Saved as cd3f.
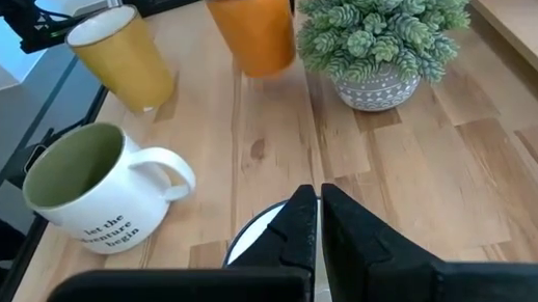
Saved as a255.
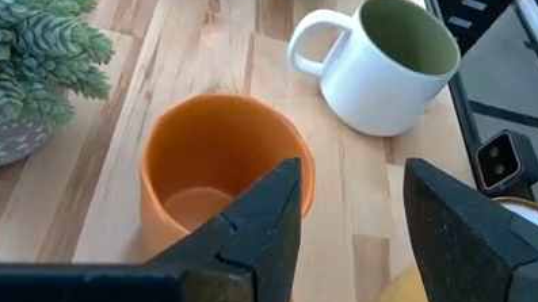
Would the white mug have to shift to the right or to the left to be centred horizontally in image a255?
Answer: Left
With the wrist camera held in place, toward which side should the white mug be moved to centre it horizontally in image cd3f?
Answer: Right
